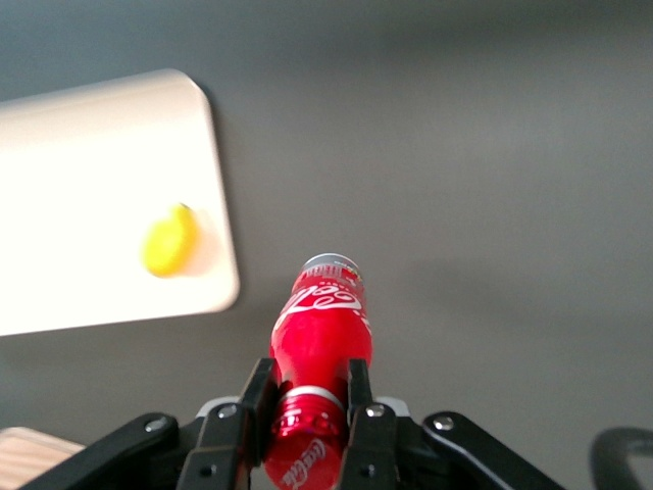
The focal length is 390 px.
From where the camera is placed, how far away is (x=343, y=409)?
131 millimetres

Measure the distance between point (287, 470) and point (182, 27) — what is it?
46.6 cm

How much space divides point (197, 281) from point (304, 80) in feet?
0.85

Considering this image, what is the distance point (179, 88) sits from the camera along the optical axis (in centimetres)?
43.8

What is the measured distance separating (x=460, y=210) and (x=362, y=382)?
1.094 feet

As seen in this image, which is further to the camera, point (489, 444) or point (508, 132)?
point (508, 132)

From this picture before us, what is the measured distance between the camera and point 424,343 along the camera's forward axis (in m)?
0.45

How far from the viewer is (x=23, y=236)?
47.9 cm

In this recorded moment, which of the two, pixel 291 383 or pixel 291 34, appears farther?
pixel 291 34

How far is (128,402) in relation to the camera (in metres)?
0.49

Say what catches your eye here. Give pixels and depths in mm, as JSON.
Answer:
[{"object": "bottle", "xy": [320, 327], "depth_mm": 165}]

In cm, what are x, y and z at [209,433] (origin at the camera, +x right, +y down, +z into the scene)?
(-3.0, 4.7, 9.8)

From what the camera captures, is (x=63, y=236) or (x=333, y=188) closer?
(x=333, y=188)

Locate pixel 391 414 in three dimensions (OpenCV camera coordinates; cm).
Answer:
(1.6, 4.5, 10.4)

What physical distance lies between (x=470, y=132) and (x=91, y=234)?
0.45m

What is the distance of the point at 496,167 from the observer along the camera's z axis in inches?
16.36

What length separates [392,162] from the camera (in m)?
0.43

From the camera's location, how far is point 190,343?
47.4cm
